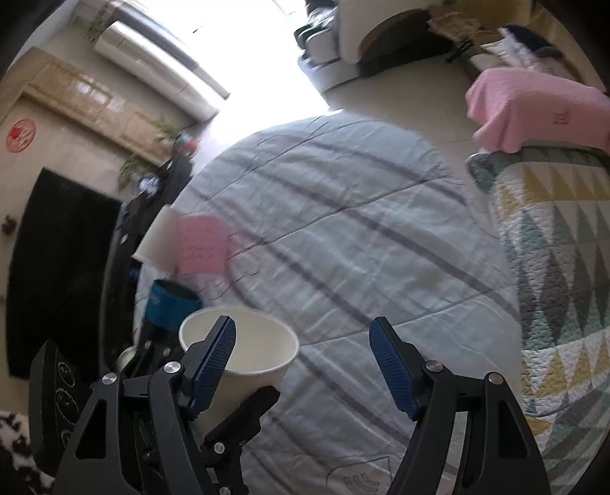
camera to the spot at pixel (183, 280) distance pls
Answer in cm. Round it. About 30 centimetres.
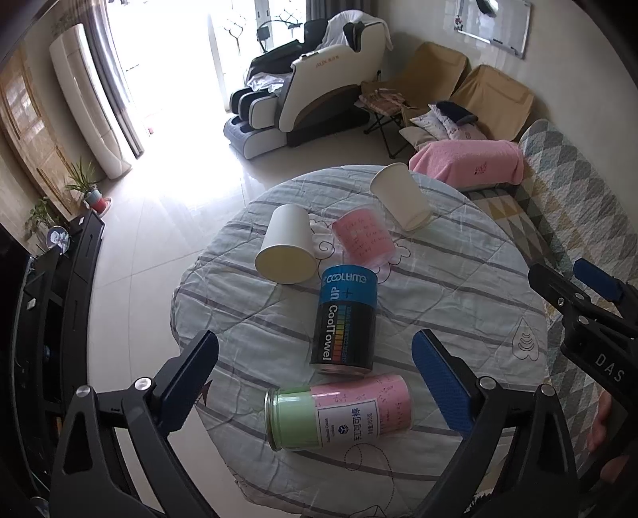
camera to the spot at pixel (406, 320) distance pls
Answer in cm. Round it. About 28 centimetres.
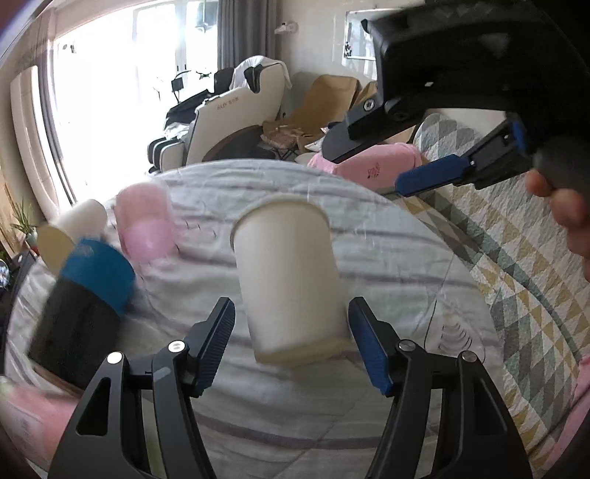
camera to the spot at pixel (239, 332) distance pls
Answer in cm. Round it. About 14 centimetres.
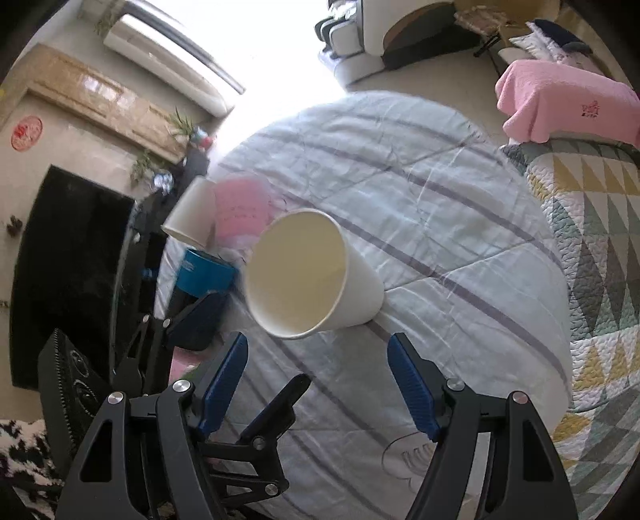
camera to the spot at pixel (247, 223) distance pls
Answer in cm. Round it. About 24 centimetres.
